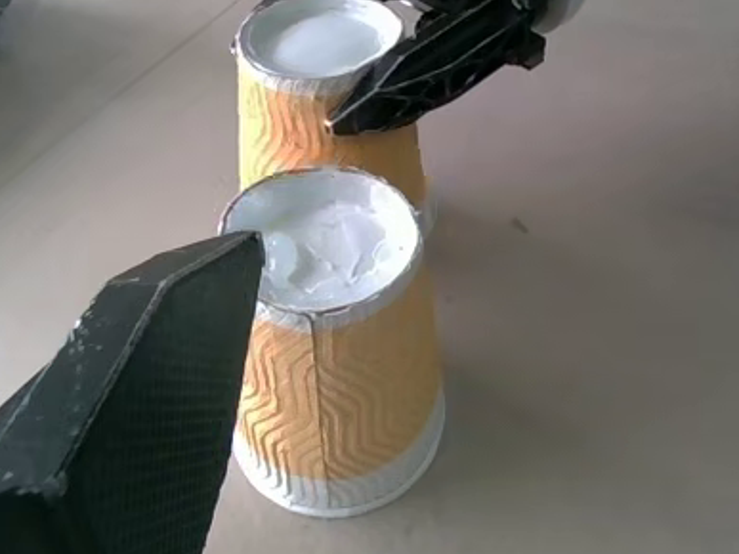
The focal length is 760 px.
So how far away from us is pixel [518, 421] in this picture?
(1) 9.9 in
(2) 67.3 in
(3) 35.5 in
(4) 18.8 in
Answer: (1) 9.9 in
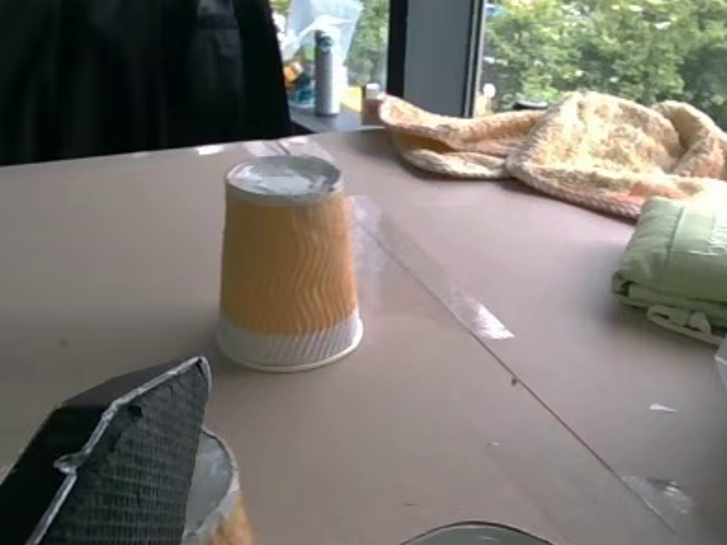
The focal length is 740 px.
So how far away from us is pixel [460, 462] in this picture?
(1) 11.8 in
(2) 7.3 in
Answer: (1) 11.8 in
